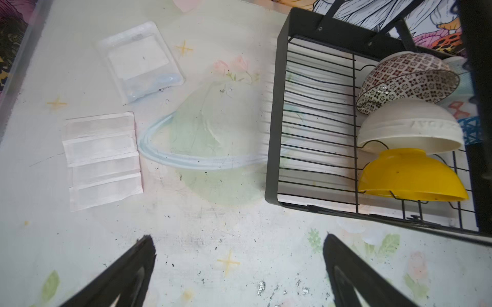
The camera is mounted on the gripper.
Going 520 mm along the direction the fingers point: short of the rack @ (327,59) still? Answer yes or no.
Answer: no
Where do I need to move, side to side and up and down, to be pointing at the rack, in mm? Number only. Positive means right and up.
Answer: +171, +82
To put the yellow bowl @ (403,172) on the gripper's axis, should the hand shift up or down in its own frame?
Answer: down
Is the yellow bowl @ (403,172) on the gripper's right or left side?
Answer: right
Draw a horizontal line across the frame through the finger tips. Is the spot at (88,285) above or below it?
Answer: below
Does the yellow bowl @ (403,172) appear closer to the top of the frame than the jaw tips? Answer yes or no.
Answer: yes
